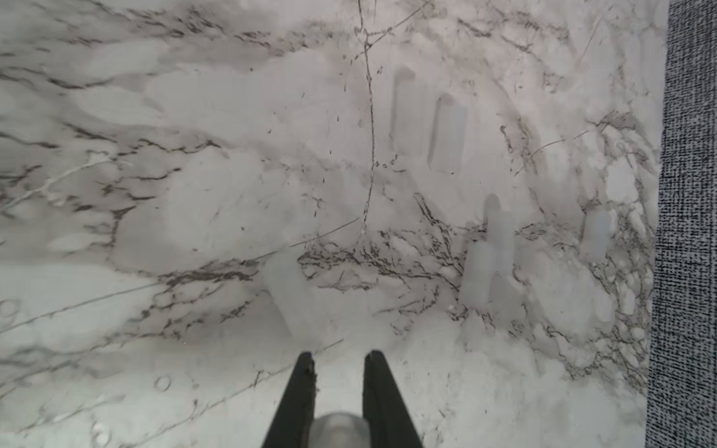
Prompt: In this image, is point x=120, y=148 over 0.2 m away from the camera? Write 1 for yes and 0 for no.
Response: 0

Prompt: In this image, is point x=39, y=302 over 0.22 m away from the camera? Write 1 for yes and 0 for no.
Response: 0

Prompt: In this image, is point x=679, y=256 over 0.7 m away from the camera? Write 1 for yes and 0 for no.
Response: 0

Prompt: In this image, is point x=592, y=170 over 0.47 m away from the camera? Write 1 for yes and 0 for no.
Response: 0

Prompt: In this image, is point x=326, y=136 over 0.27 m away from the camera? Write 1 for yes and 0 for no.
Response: 0

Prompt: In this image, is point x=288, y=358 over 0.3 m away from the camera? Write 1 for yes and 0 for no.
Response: 0

